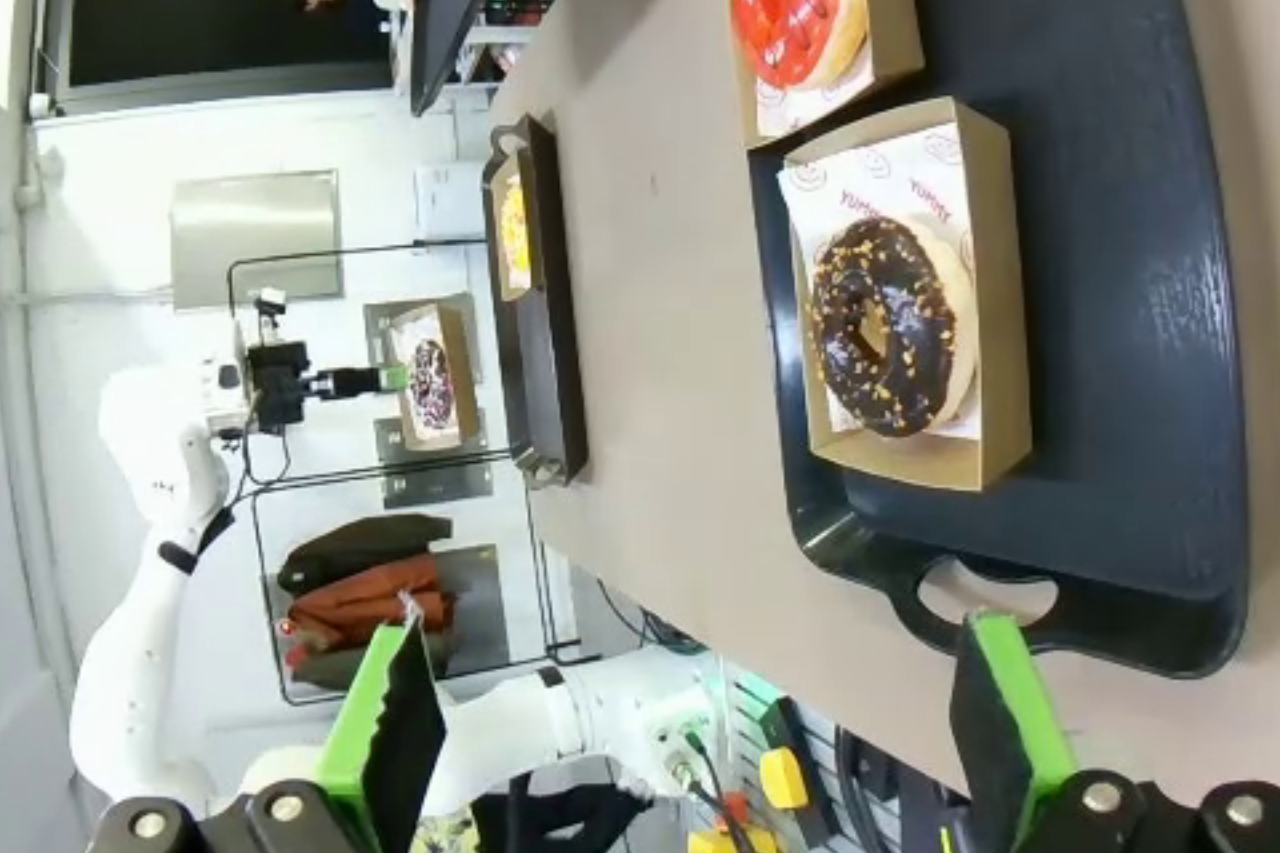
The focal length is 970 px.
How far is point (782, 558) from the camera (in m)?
0.588
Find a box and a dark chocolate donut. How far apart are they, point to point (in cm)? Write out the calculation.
Box: pixel (921, 459), depth ≈ 39.0 cm
Dark chocolate donut: pixel (873, 270), depth ≈ 38.6 cm
Difference in the image plane ≈ 8.0 cm
Depth difference = 39.0 - 38.6 = 0.4 cm
Straight-line distance = √(difference in the image plane² + depth difference²) = √(8.0² + 0.4²) = 8.0 cm
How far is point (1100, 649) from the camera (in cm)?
30.3
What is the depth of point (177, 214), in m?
3.862
